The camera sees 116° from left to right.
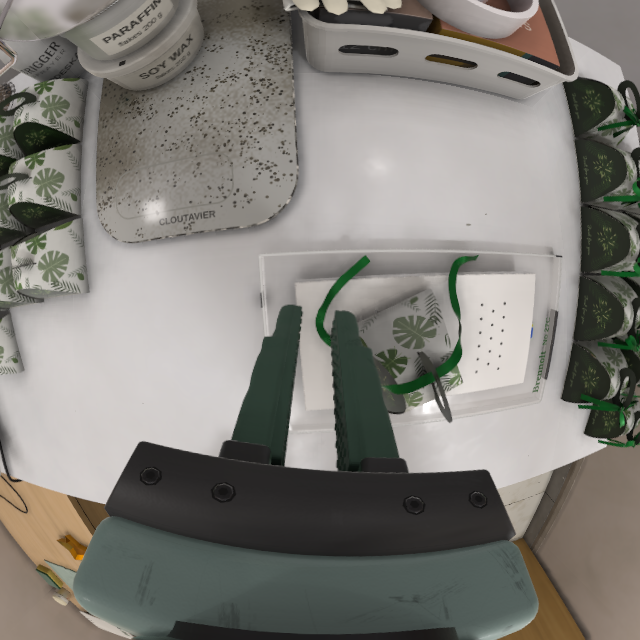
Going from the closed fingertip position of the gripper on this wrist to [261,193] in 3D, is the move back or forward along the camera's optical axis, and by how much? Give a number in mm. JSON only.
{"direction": "forward", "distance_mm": 42}

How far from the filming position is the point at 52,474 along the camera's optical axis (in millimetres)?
281

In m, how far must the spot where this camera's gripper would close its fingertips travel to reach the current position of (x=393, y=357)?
0.048

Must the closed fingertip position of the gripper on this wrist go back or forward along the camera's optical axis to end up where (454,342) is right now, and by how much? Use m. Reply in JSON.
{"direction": "forward", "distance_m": 0.055}

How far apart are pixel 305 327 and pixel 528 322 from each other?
0.602 ft

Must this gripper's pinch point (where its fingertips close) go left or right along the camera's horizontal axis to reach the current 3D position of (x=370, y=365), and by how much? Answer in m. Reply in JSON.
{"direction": "right", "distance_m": 0.021}

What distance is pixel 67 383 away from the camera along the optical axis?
0.249 m

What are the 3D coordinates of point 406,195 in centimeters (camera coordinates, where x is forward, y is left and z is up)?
(22.2, -6.6, 9.5)

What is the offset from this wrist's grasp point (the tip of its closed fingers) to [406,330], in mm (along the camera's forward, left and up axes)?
(15, -53, -5)

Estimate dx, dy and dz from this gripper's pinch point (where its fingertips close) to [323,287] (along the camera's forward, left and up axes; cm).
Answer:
(4.2, -0.4, 2.3)

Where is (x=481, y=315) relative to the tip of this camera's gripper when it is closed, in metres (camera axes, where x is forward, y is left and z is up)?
(0.051, -0.125, 0.005)

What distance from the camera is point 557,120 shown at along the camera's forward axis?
20.3 centimetres

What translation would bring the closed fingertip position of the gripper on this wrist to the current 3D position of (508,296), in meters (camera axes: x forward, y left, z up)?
(0.048, -0.149, 0.020)

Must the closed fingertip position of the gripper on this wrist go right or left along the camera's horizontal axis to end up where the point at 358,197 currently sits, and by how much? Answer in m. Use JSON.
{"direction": "right", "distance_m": 0.030}

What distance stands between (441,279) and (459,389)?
9.2cm

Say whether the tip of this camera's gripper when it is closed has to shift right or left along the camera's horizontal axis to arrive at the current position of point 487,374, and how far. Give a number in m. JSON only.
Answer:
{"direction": "right", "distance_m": 0.140}

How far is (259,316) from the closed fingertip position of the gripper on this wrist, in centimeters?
8.5

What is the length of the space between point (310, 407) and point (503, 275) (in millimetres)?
180

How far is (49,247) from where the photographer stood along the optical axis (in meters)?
0.181

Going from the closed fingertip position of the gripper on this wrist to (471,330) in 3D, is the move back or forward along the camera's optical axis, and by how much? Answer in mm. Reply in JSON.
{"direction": "forward", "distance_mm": 53}
